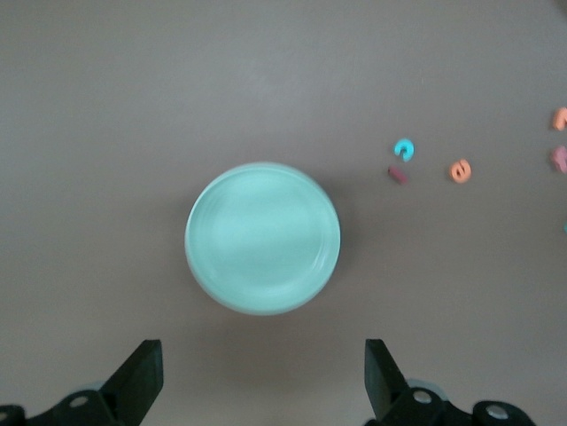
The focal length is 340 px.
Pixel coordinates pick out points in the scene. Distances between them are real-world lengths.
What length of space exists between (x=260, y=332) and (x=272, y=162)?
0.244 metres

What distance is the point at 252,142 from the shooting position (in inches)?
17.08

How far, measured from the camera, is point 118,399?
0.372 feet

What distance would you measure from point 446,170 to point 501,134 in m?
0.084

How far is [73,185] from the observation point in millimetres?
438

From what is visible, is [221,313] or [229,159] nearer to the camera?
[229,159]

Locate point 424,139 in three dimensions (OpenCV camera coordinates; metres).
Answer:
(0.179, -0.099, 0.441)

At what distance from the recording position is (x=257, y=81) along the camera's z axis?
417 millimetres

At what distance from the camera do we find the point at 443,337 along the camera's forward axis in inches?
20.14

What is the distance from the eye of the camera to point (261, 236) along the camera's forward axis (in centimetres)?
45.8

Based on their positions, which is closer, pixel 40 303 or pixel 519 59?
pixel 519 59

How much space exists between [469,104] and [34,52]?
0.531m

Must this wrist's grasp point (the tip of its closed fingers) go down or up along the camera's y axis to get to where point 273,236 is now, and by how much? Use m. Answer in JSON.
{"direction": "up", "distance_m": 0.036}

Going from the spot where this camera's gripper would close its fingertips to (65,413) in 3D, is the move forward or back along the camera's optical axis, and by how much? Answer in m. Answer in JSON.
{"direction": "back", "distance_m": 0.066}

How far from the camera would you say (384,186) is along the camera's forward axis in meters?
0.454

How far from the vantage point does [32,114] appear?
415mm

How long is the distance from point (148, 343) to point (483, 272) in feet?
1.586

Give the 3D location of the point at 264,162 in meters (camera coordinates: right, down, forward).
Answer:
(-0.028, -0.069, 0.441)

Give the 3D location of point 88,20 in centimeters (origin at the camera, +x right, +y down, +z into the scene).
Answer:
(-22.9, -22.6, 39.4)

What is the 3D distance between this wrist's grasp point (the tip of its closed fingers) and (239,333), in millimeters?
355

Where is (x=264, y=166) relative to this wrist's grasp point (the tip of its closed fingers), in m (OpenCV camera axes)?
(-0.016, -0.124, 0.254)

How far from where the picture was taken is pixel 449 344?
0.515 m

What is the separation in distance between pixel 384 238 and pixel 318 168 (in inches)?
5.24

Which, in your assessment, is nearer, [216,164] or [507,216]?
[216,164]

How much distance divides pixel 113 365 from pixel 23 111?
0.364 m
